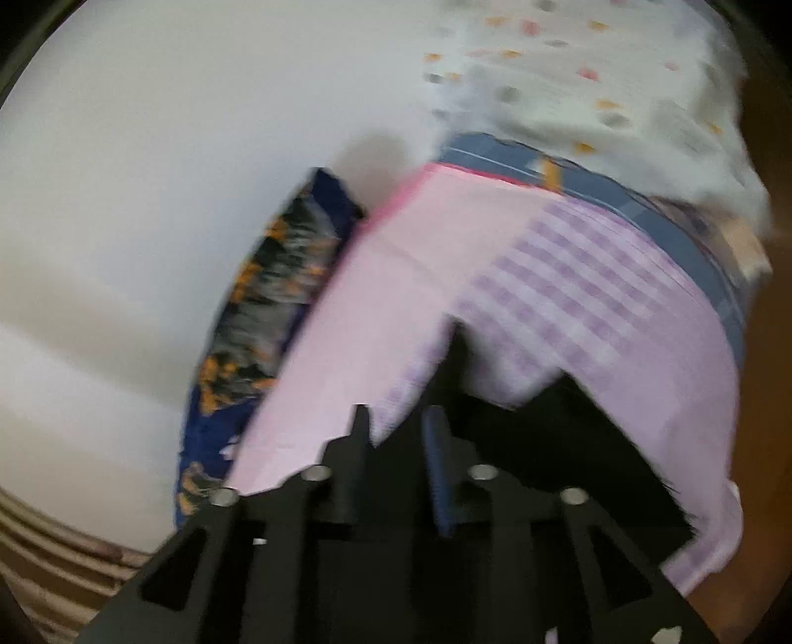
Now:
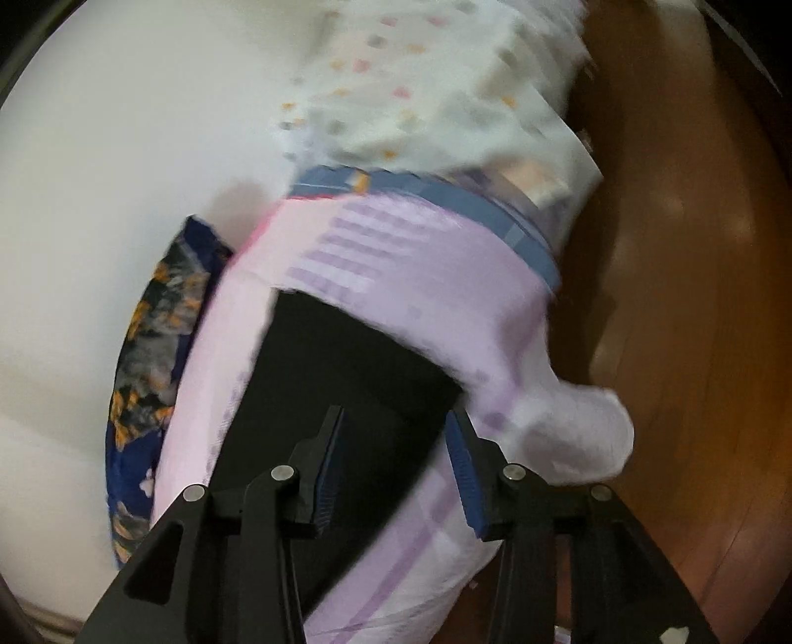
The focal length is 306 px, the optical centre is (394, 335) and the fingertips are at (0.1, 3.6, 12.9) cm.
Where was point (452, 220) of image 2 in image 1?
[676, 274]
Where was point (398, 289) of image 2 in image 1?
[651, 381]
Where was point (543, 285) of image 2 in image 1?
[737, 378]
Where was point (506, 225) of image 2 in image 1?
[719, 295]
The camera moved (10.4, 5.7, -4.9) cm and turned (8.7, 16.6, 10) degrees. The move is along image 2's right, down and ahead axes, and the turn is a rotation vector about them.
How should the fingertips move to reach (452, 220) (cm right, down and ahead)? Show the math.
In image 1: (676, 274)
Lens distortion: too large to triangulate
Depth ~ 26.9 cm
Right of the camera ~ 5.5 cm
Down from the camera ~ -10.8 cm
From the fingertips = (right, down, depth) - fingertips = (5.5, -10.8, 26.9) - (0.1, 3.6, 12.9) = (5.4, -14.4, 14.0) cm
If I closed now, would that point be between the fingertips? no
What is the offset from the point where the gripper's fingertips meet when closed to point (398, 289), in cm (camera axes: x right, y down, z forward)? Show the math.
In image 1: (651, 381)
Lens distortion: too large to triangulate
Depth ~ 20.4 cm
Right of the camera = (x - centre x) * depth / focal length = (398 - 394) * 20.4 / 306 = 0.3 cm
Down from the camera = (y - centre y) * depth / focal length = (289 - 335) * 20.4 / 306 = -3.1 cm
From the fingertips = (right, down, depth) - fingertips = (0.3, -3.1, 20.4) - (0.1, 3.6, 12.9) = (0.2, -6.7, 7.5) cm
If I closed now, would that point be between the fingertips? no
